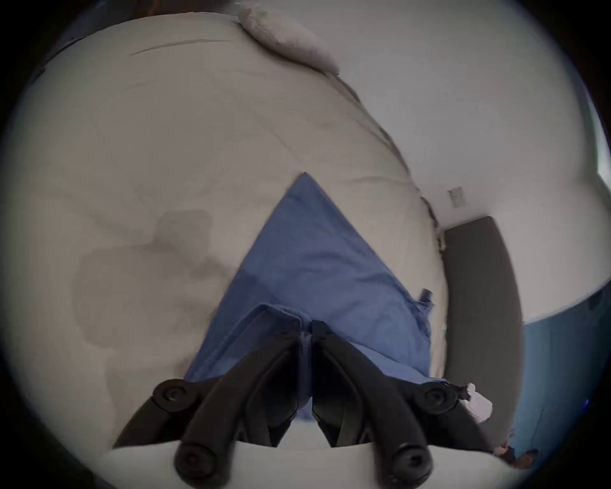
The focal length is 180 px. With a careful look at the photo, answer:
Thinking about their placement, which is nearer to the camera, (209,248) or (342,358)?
(342,358)

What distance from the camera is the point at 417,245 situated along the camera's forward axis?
0.59m

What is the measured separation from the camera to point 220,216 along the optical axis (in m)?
0.17

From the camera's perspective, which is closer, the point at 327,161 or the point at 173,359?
the point at 173,359

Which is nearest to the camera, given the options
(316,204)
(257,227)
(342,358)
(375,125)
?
(342,358)

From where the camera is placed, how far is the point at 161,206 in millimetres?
129

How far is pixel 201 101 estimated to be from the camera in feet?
0.57

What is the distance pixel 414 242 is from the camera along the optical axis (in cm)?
56.9

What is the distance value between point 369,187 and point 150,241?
1.460ft

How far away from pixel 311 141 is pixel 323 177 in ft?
0.28

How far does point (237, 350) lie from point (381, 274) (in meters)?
0.28

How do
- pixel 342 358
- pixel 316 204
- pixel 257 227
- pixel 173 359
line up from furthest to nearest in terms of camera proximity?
pixel 316 204
pixel 257 227
pixel 173 359
pixel 342 358

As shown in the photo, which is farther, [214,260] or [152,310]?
[214,260]

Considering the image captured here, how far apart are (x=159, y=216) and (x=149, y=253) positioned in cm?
3.5

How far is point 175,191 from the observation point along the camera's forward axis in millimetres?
140

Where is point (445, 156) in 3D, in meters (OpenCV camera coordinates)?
(0.842, -0.539, 0.793)

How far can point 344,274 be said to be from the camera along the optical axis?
0.25 metres

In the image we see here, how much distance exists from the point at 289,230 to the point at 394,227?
1.182 feet

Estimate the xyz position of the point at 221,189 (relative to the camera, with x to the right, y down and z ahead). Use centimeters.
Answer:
(-9.1, -6.0, 17.4)

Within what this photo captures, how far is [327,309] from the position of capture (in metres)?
0.21

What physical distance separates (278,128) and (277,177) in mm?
110

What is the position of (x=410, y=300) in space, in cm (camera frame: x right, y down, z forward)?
(26.2, 13.9, 39.2)

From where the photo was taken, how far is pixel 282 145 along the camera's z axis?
0.26m
